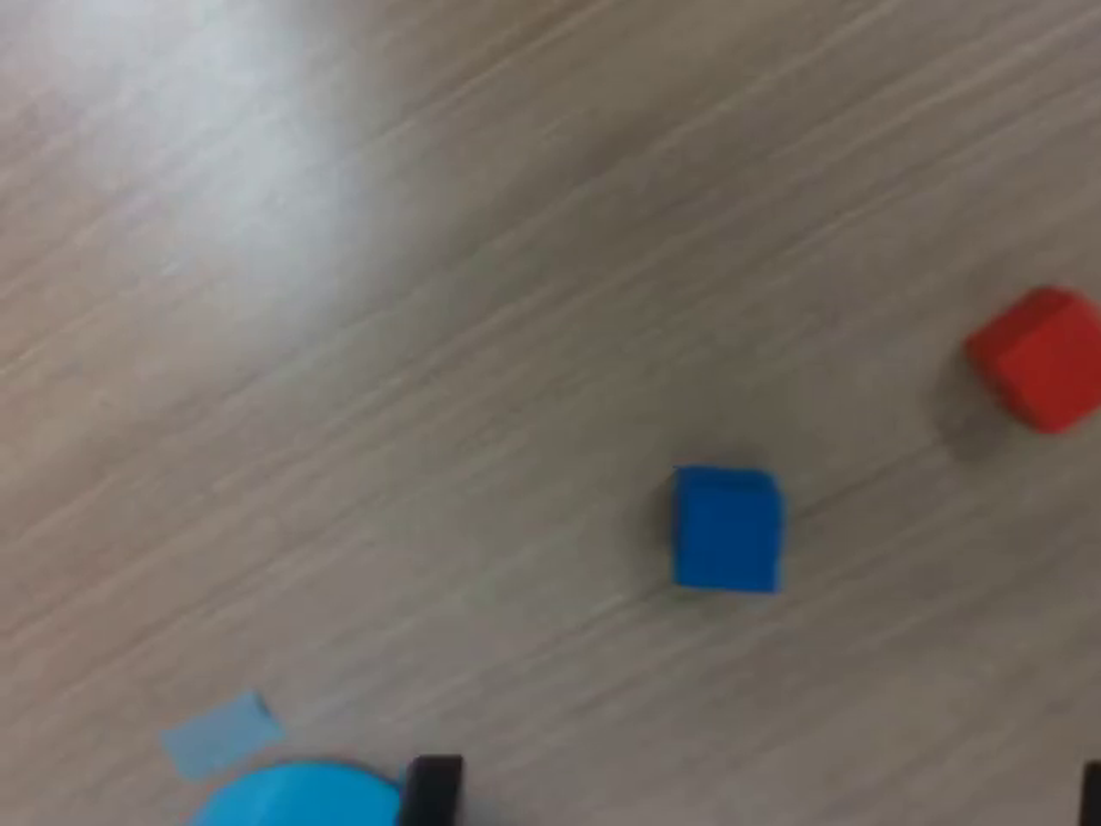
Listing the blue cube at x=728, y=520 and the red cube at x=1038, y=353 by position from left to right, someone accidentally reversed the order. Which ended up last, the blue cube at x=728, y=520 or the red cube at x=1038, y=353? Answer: the blue cube
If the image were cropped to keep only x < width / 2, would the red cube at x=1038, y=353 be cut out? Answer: yes
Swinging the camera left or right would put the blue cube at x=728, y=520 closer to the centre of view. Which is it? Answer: right
